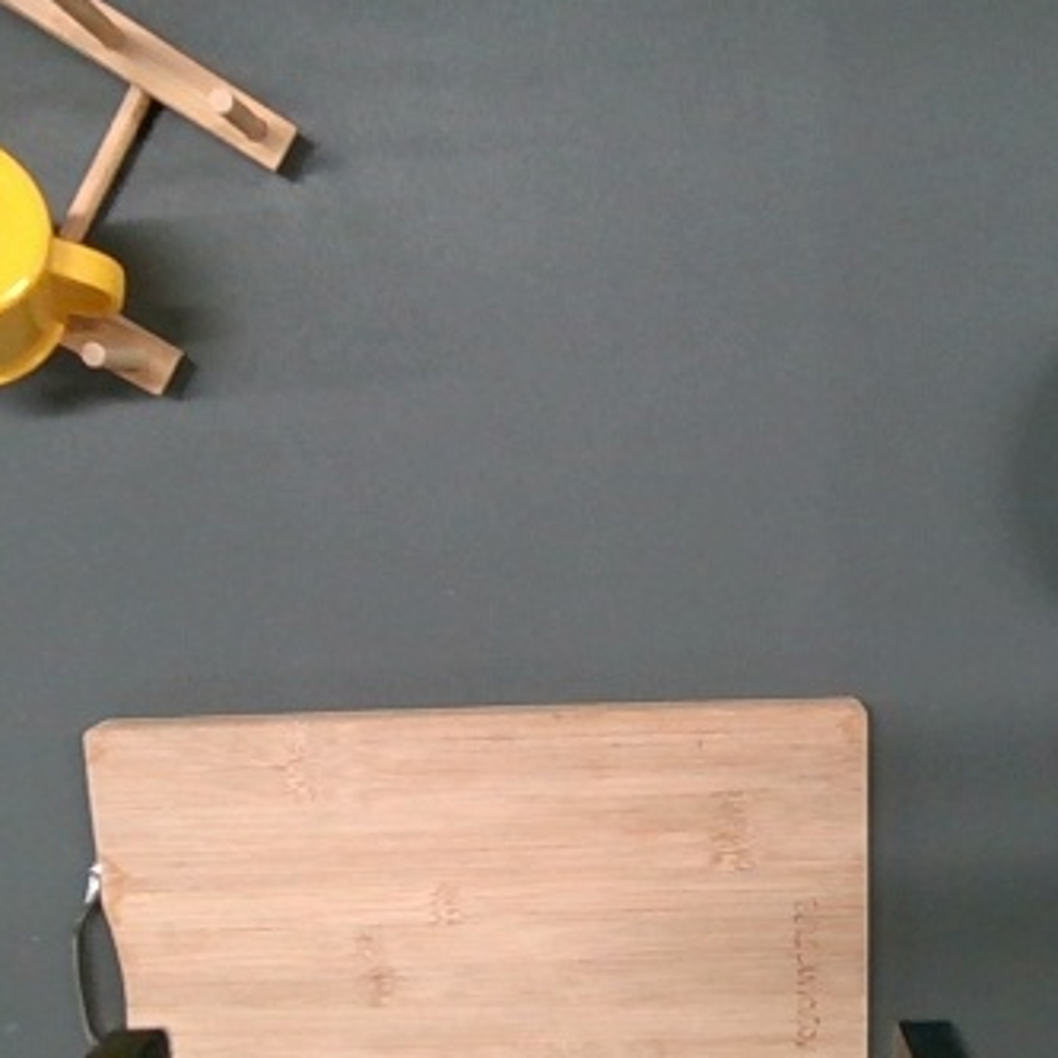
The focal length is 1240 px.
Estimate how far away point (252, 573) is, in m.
0.521
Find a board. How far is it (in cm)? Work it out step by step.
Pixel: (474, 967)
Edges: (124, 978), (864, 960)
Apparent size = √((864 - 124)² + (978 - 960)²) = 740 px
Actual size ≈ 32.4 cm
Depth = focal length · actual size / apparent size = 1240 · 32.4 / 740 = 54.3 cm
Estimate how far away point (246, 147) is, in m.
0.479
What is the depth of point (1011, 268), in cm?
49.4
